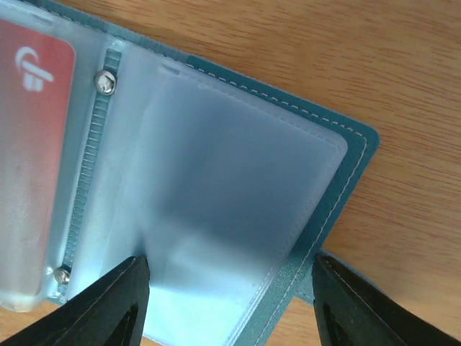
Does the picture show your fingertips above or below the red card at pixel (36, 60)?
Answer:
Below.
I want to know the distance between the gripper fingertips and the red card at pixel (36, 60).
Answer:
About 8.5 cm.
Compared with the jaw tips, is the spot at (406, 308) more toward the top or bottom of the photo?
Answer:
Bottom.
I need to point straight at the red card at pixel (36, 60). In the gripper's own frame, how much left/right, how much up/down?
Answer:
5.3 cm to the left, 6.6 cm up.
